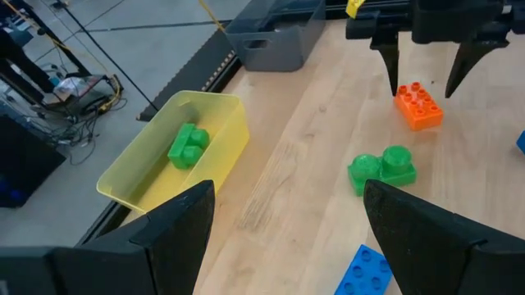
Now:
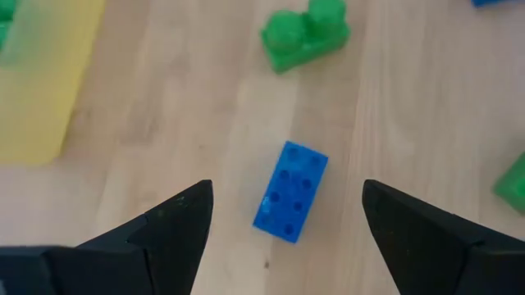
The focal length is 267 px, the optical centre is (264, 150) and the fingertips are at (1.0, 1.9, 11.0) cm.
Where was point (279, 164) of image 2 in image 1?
[353, 261]
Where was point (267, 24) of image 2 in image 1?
[352, 162]
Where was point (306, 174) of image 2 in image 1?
[376, 274]
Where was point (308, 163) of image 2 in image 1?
[377, 265]
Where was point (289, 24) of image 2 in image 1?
[369, 163]
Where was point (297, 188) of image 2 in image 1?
[368, 282]
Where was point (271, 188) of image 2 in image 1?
[345, 280]
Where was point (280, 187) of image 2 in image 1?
[353, 279]
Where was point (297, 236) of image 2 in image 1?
out of view
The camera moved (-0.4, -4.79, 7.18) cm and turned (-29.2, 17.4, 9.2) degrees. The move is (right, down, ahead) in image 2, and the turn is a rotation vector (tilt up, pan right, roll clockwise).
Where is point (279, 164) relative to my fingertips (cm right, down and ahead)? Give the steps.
In image 1: (353, 261)
Lens distortion: small
Without the rotation = (353, 261) rotated by (29.2, -17.4, -9.2) degrees = (269, 109)
Shift in y = 109 - 164 = -55 px
Pixels from centre = 109 - 150 = -41 px
Depth = (focal length · move down - pixels from centre · move ahead) / shift = (267 · (-4.79) - (-41) · 7.18) / (-55) = (-1278.93 - (-294.38)) / (-55) = -984.55 / (-55) = 17.9 cm
Right of the camera = (x - centre x) · depth / focal length = (279 - 264) · 17.9 / 267 = 1.0 cm
Down from the camera = (y - centre y) · depth / focal length = (164 - 150) · 17.9 / 267 = 0.9 cm
From the fingertips = (right, down, depth) - fingertips = (1.0, 0.9, 17.9) - (1.0, 1.9, 11.0) = (0.0, -1.0, 6.9) cm
Would closing now pinch that exact spot? no
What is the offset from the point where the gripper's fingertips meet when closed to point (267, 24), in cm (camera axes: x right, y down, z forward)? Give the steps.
In image 1: (352, 162)
Lens distortion: small
Without the rotation = (352, 162) rotated by (29.2, -17.4, -9.2) degrees = (261, 10)
Shift in y = 10 - 24 = -14 px
Pixels from centre = 10 - 150 = -140 px
Depth = (focal length · move down - pixels from centre · move ahead) / shift = (267 · (-4.79) - (-140) · 7.18) / (-14) = (-1278.93 - (-1005.2)) / (-14) = -273.73 / (-14) = 19.6 cm
Right of the camera = (x - centre x) · depth / focal length = (267 - 264) · 19.6 / 267 = 0.2 cm
Down from the camera = (y - centre y) · depth / focal length = (24 - 150) · 19.6 / 267 = -9.2 cm
From the fingertips = (right, down, depth) - fingertips = (0.2, -9.2, 19.6) - (1.0, 1.9, 11.0) = (-0.8, -11.1, 8.6) cm
Would closing now pinch that exact spot? no
